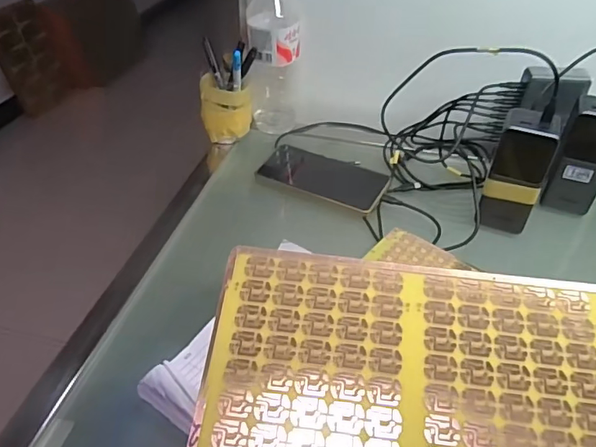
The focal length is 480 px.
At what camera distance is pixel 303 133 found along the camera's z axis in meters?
0.69

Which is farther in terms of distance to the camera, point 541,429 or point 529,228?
point 529,228

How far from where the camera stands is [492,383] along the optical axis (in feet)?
0.92

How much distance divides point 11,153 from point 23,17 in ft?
1.72

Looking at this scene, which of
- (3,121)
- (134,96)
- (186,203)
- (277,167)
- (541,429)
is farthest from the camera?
(134,96)

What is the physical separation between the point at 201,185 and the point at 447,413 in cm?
40.4

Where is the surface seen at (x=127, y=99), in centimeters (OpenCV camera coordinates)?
(-89.2, -65.1, 253.5)

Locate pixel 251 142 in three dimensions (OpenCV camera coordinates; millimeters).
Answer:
(-66, -115, 686)

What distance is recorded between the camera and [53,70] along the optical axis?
206.7cm

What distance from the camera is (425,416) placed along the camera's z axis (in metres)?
0.27

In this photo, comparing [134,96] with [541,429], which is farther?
[134,96]

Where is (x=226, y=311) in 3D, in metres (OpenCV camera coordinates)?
(-0.045, 0.055, 0.301)

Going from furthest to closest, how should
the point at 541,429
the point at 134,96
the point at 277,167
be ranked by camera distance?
the point at 134,96
the point at 277,167
the point at 541,429

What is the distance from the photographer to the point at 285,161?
2.425 feet

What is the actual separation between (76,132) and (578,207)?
91.85 inches

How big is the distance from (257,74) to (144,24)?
2.08 m

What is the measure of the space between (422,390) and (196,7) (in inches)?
107.12

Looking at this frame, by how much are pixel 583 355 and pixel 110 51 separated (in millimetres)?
2493

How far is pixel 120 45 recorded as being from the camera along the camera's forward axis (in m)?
2.38

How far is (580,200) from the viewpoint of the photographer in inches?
21.74

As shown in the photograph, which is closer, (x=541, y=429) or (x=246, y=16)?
(x=541, y=429)

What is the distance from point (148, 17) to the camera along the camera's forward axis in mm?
2464

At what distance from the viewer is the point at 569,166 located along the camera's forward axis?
535 millimetres
